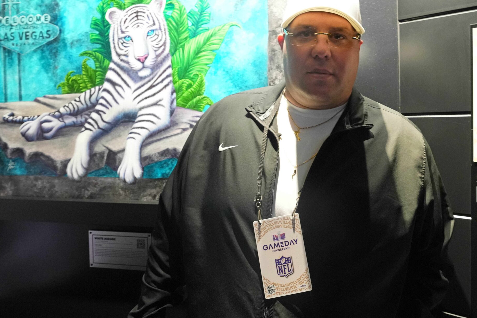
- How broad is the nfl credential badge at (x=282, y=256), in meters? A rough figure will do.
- That'd be about 0.1 m.
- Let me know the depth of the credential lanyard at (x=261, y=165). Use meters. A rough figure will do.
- 1.2 m, roughly.
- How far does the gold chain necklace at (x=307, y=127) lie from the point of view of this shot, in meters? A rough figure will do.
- About 1.3 m from the camera.
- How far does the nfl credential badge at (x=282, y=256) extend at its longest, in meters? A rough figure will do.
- Around 0.2 m, longest side.
